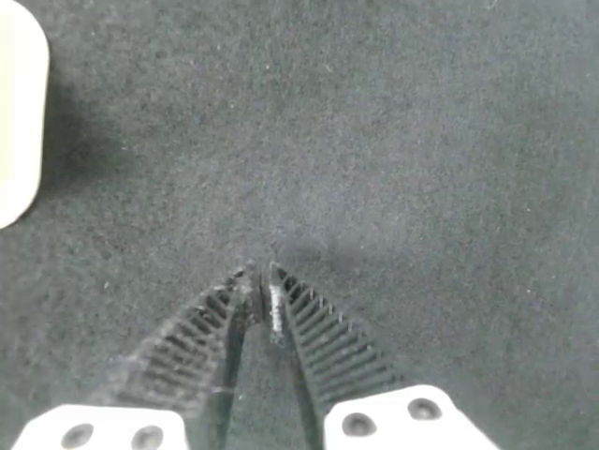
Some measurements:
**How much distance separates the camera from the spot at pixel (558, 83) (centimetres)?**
15.5 centimetres.

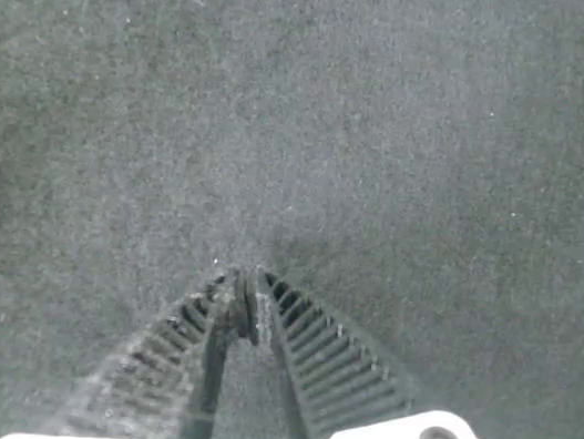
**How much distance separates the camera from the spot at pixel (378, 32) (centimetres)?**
14.1 centimetres.

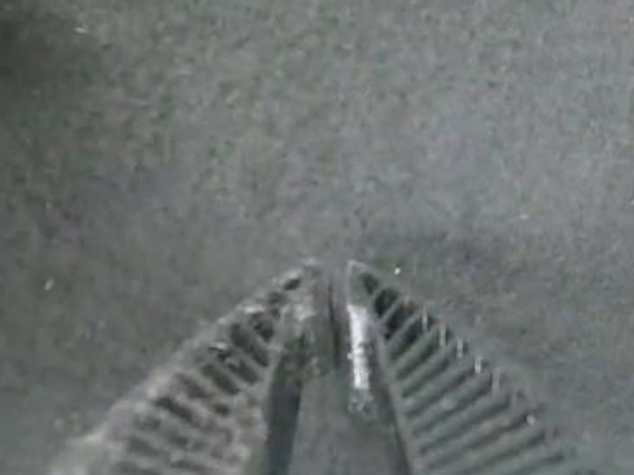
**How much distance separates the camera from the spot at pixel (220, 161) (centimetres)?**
13.9 centimetres.

